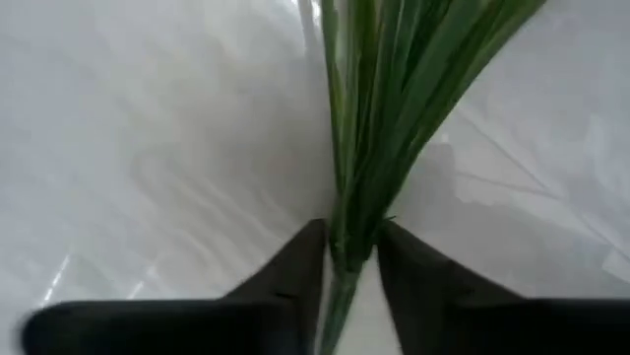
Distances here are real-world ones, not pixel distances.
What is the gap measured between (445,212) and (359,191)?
0.105 ft

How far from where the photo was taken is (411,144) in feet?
0.321

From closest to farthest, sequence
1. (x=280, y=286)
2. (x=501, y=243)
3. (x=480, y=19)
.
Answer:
(x=280, y=286) < (x=480, y=19) < (x=501, y=243)

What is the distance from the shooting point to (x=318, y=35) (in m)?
0.092

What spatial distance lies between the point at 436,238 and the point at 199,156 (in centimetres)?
8.3

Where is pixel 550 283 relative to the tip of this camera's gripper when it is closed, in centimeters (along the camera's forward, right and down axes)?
(0.9, 7.7, 2.1)

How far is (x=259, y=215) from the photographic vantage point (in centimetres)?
10.4

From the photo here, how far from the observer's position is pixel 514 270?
4.56 inches

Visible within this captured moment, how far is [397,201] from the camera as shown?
103 mm

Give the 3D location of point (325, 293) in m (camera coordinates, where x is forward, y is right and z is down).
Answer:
(0.110, 0.002, 0.039)

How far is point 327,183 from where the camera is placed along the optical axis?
0.103 m

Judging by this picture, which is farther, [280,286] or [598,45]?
[598,45]

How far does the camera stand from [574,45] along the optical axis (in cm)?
9.8

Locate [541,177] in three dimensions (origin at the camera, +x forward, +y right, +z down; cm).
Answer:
(10.8, 7.6, -0.1)

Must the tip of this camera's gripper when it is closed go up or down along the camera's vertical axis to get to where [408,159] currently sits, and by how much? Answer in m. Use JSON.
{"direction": "up", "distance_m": 0.025}

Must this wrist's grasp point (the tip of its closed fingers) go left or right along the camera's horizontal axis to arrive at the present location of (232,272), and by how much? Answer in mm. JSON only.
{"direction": "left", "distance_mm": 40}

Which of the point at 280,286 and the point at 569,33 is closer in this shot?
the point at 280,286

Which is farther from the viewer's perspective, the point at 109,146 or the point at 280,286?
the point at 109,146

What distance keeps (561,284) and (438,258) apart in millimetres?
80

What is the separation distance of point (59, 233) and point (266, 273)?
0.080 meters

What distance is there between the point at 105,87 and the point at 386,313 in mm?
116

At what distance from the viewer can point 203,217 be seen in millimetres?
103

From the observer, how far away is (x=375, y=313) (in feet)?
0.369

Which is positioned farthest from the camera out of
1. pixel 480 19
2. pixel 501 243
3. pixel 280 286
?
pixel 501 243

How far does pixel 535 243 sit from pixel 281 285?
0.327ft

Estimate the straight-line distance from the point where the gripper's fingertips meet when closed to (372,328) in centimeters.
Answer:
3.7

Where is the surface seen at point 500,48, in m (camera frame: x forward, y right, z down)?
(0.094, 0.054, -0.039)
